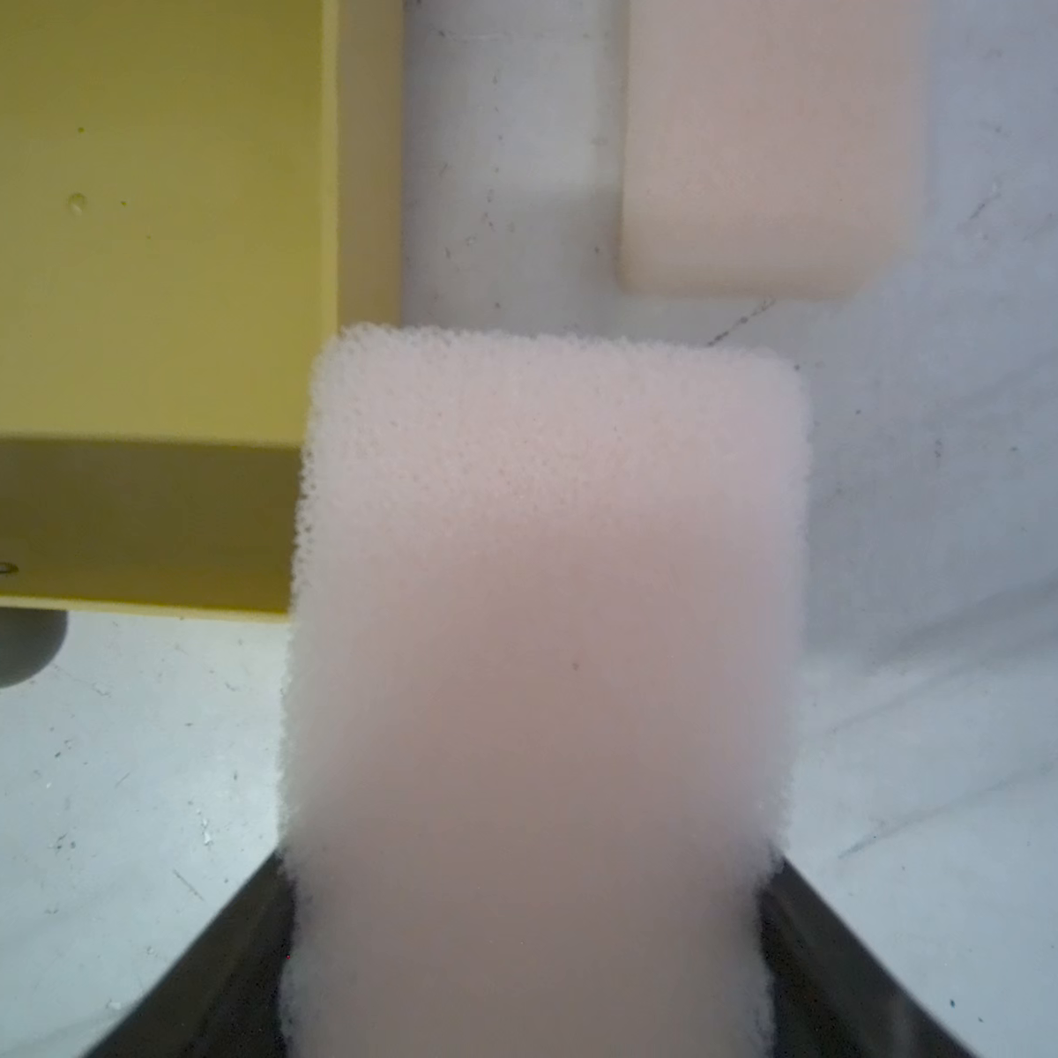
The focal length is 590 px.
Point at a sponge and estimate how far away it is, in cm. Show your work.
Pixel: (776, 126)
Endpoints: (625, 145), (921, 150)
Size in the image = √((921 − 625)² + (150 − 145)²) = 296 px
Physical size ≈ 8.2 cm
Depth = focal length × physical size ÷ size in the image = 590 × 8.2 ÷ 296 = 16.3 cm
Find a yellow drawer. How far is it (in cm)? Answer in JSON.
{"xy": [41, 222], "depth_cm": 17.5}
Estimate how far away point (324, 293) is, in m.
0.12
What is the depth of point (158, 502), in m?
0.18
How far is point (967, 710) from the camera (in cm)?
16.6
